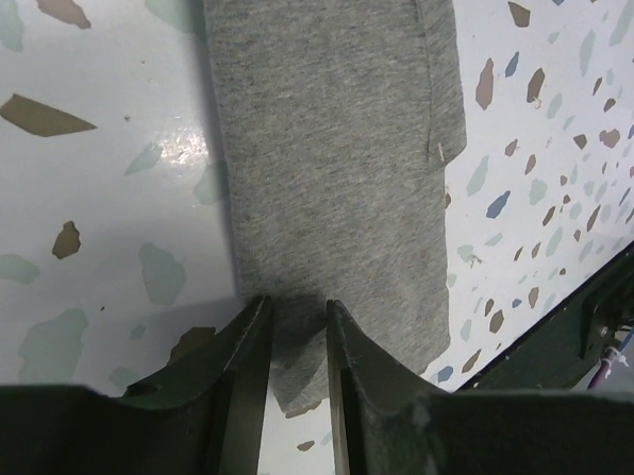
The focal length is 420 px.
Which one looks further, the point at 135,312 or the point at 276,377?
the point at 276,377

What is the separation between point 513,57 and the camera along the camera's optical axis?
18.2 cm

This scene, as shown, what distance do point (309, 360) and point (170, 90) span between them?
11.1 cm

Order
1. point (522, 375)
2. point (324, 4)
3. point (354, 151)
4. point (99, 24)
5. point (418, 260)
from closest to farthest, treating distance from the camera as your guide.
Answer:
1. point (99, 24)
2. point (324, 4)
3. point (354, 151)
4. point (418, 260)
5. point (522, 375)

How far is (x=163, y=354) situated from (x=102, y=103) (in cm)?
8.0

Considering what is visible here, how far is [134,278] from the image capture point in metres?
0.12

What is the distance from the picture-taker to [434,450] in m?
0.03

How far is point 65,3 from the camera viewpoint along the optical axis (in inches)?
3.59

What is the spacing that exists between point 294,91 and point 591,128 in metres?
0.21

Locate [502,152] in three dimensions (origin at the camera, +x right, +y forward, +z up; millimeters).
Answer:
(92, 203, 42)

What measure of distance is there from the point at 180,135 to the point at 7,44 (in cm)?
4.1

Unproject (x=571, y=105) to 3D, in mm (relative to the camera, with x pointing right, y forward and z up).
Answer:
(140, 224, 73)

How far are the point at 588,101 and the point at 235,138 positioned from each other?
0.714 ft

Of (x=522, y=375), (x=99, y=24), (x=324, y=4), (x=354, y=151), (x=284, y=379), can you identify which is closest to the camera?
(x=99, y=24)

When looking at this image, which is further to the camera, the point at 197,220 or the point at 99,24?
the point at 197,220

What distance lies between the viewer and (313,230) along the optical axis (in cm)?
14.5

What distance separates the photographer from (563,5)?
0.19 m

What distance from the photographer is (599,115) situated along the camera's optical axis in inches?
9.65

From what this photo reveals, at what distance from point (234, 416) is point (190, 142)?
0.07m

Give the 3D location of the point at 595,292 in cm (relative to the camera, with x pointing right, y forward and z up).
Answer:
(23.4, 34.2, -4.6)

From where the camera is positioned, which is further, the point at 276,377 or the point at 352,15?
the point at 276,377

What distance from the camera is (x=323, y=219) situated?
14.6 cm

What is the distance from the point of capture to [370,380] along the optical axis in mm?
77
